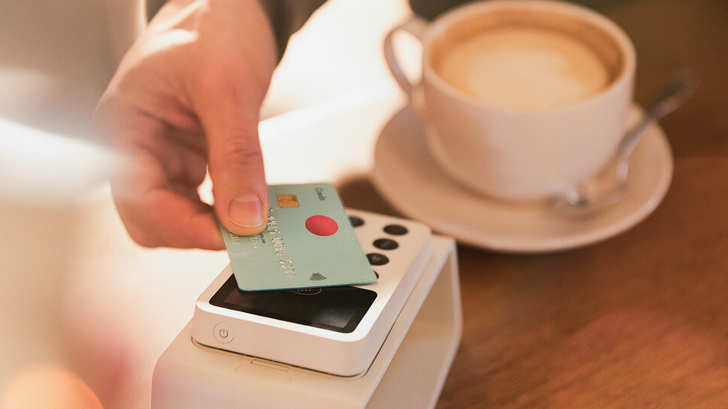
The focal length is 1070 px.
Work out how long the white saucer located at (510, 218) is.
1) 4 centimetres
2) 7 centimetres
3) 14 centimetres
4) 28 centimetres
3
Does the width of the teal credit card located at (300, 244) exceed 2 centimetres?
1) Yes
2) No
1
What's the distance to the white saucer located at (510, 218) from the camera position?
1) 186 centimetres
2) 53 centimetres
3) 122 centimetres
4) 80 centimetres
2
